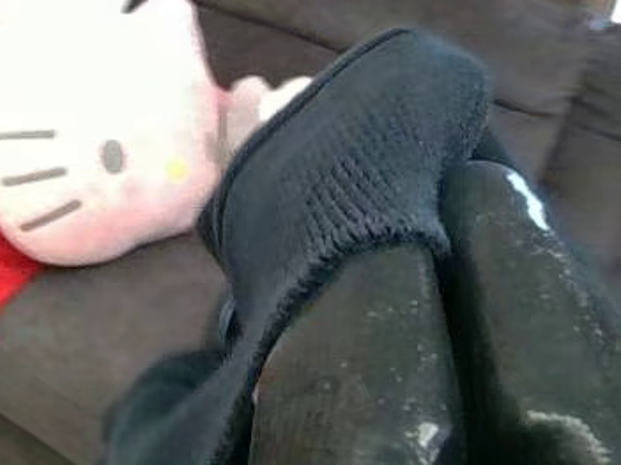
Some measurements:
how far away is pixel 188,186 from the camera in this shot 92.2 centimeters.
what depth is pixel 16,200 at 77.4 centimeters.
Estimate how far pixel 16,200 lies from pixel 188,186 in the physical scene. 22.0 centimeters.
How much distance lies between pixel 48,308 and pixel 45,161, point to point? 17.5 centimeters.
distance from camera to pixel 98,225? 82.2 centimeters.
